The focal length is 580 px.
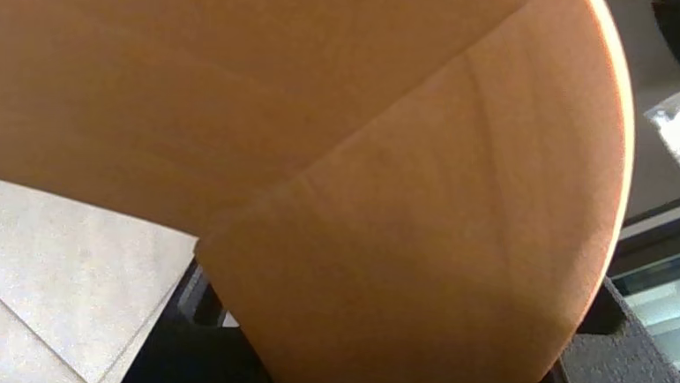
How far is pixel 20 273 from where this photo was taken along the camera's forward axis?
1283 millimetres

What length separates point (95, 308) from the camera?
138.5 cm

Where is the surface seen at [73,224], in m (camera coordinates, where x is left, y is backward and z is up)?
(0.669, -1.454, -0.082)

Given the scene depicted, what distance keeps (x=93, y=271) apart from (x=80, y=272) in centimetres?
3.4

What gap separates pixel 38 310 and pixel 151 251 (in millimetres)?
375

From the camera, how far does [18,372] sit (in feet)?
3.870

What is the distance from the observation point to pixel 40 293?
129.7cm

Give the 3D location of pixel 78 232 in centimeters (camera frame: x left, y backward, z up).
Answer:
(65.4, -145.2, -10.2)

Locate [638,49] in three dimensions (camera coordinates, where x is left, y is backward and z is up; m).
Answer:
(-0.742, -1.431, 0.351)

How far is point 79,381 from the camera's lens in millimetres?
1267

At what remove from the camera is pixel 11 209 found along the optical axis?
1.340 meters

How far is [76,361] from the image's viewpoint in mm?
1282

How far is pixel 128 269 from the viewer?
1.515m

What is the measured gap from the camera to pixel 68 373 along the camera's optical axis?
1.256 metres
